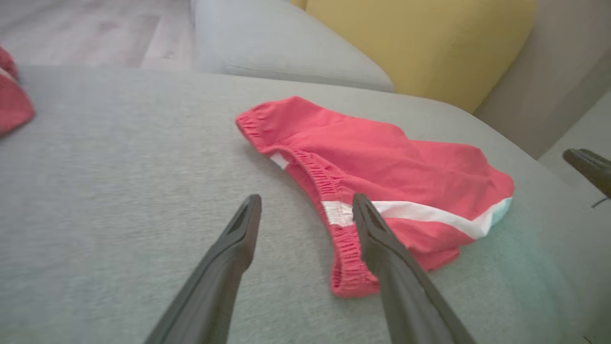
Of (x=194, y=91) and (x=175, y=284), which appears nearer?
(x=175, y=284)

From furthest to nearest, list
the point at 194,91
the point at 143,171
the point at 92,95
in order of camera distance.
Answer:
the point at 194,91, the point at 92,95, the point at 143,171

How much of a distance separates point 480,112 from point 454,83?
22.1cm

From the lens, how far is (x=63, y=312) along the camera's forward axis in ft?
0.38

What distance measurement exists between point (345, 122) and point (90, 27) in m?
1.88

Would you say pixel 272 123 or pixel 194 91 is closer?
pixel 272 123

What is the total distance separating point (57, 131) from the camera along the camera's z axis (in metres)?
0.19

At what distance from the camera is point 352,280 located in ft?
0.48

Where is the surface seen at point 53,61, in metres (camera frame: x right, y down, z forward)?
(-1.115, -0.536, 0.953)

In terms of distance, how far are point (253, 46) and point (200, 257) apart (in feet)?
1.90

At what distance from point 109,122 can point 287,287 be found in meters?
0.23

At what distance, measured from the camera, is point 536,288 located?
0.727 ft

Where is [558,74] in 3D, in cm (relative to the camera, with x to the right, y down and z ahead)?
(71.9, -30.7, 61.8)

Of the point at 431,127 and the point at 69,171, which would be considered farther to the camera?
the point at 431,127

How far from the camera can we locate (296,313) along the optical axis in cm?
14.9

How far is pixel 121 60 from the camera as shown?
1.09m

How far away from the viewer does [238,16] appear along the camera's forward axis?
0.74 m

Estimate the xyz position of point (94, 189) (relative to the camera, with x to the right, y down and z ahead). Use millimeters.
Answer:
(-154, 5, 164)

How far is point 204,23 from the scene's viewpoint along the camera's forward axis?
0.78 metres

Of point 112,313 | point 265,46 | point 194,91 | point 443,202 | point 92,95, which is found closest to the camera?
point 112,313

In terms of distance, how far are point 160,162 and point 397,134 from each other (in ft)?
0.74

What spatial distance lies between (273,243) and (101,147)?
168mm

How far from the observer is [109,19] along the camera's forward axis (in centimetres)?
145.2
